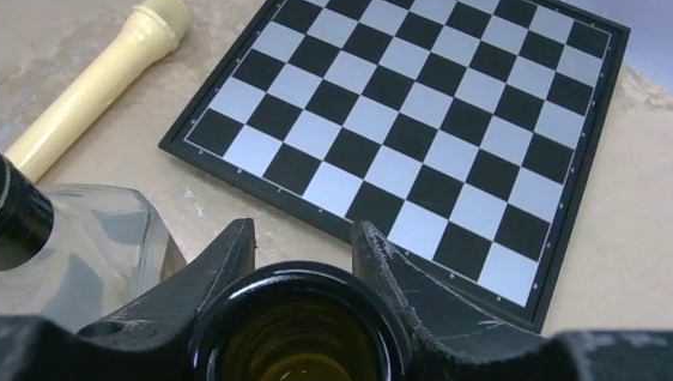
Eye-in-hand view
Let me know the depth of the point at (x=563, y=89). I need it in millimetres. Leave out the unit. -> 458
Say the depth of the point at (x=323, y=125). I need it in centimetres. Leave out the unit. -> 42.5
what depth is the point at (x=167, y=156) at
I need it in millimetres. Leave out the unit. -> 425
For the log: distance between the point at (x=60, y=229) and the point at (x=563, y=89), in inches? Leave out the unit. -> 16.6
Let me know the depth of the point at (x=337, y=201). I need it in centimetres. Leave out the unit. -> 39.8
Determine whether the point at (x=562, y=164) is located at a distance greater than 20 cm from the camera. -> yes
